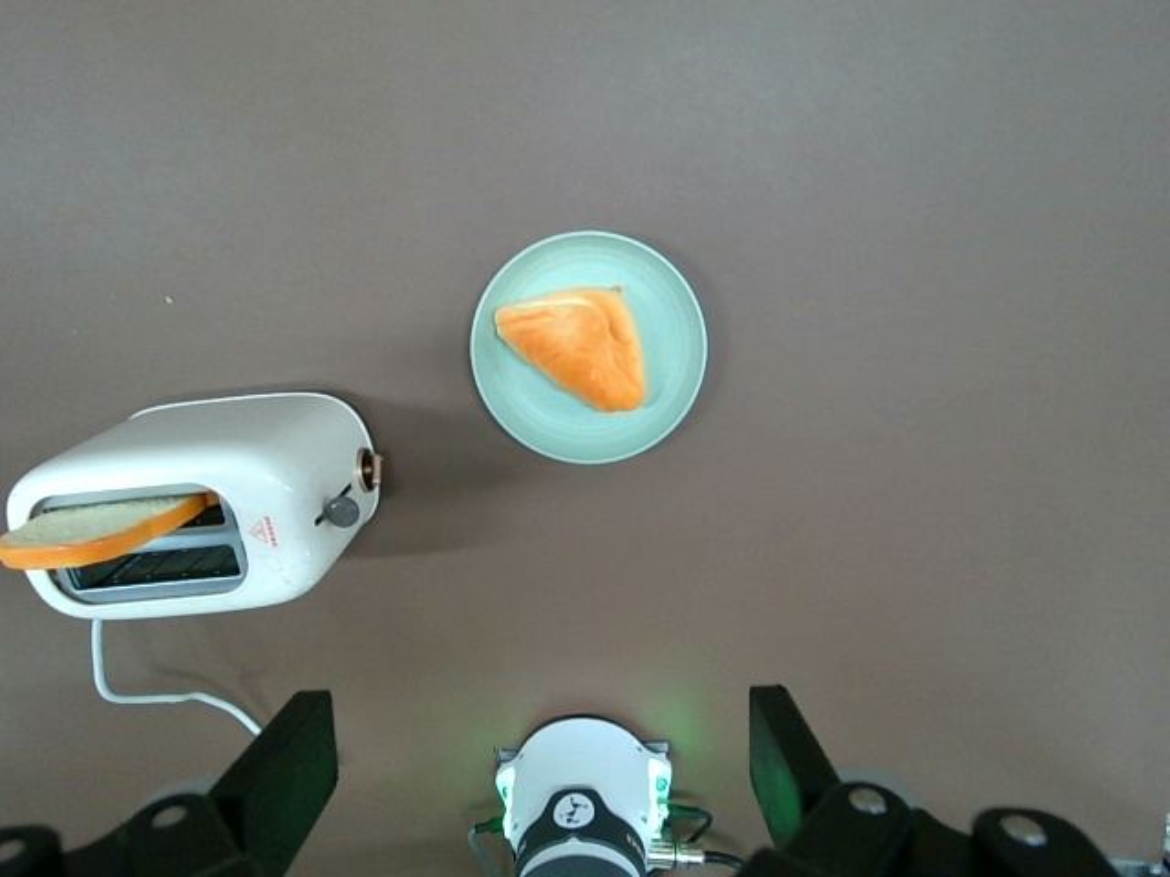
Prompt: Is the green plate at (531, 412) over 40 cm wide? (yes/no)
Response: no

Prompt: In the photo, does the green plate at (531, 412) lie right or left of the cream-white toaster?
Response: right

